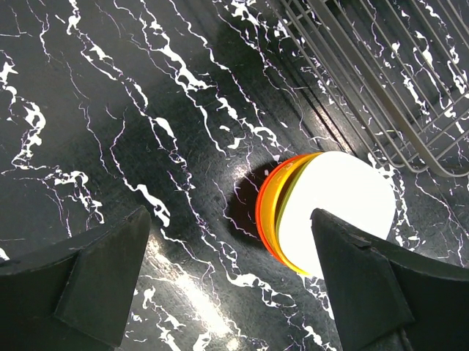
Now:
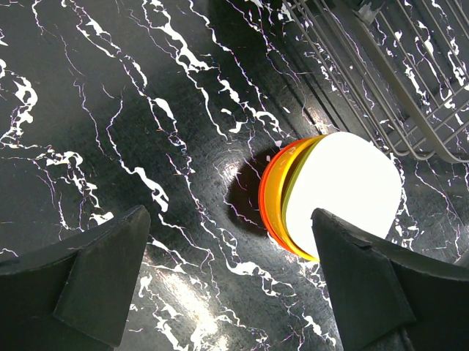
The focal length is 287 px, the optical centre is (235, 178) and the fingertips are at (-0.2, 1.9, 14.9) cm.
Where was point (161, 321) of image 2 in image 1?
[164, 331]
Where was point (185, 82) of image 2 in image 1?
[184, 102]
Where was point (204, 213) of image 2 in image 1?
[205, 227]
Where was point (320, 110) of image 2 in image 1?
[318, 123]
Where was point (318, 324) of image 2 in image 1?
[318, 334]
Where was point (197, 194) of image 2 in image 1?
[197, 209]
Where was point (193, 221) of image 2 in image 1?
[193, 235]
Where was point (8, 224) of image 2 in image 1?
[20, 241]
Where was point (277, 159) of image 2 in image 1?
[274, 173]
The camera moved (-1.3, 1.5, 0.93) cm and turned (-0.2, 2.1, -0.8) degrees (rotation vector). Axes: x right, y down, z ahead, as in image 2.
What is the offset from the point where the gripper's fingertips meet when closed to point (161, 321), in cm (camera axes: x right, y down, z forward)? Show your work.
In image 1: (164, 331)
Lens distortion: small
With the camera's turn undone = (164, 331) rotated by (0.2, -2.1, 0.8) degrees = (151, 330)
Shift in x = 151 − 161 = -10 px
Pixels from centre = 151 − 235 = -84 px
Depth = (focal length × move right − pixels from centre × move ahead) / shift = (287 × (-1.3) − (-84) × 0.93) / (-10) = (-373.1 − (-78.12)) / (-10) = -294.98 / (-10) = 29.5 cm
Right of the camera ≈ -7.7 cm
Down from the camera ≈ 14.9 cm
From the fingertips = (right, down, depth) − fingertips = (-7.7, 14.9, 29.5) − (-0.2, 1.9, 14.9) = (-7.5, 13.0, 14.6) cm
Between the fingers? no
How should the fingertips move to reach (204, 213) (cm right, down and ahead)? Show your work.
In image 1: (205, 227)
Lens distortion: small
With the camera's turn undone = (205, 227) rotated by (0.2, -2.1, 0.8) degrees = (194, 226)
Shift in y = 226 − 213 = 13 px
Pixels from centre = 226 − 178 = 48 px
Depth = (focal length × move down − pixels from centre × move ahead) / shift = (287 × 1.5 − 48 × 0.93) / 13 = (430.5 − 44.64) / 13 = 385.86 / 13 = 29.7 cm
Right of the camera = (x − centre x) × depth / focal length = (204 − 235) × 29.7 / 287 = -3.2 cm
Down from the camera = (y − centre y) × depth / focal length = (213 − 178) × 29.7 / 287 = 3.6 cm
From the fingertips = (right, down, depth) − fingertips = (-3.2, 3.6, 29.7) − (-0.2, 1.9, 14.9) = (-3.0, 1.7, 14.8) cm
Between the fingers? no
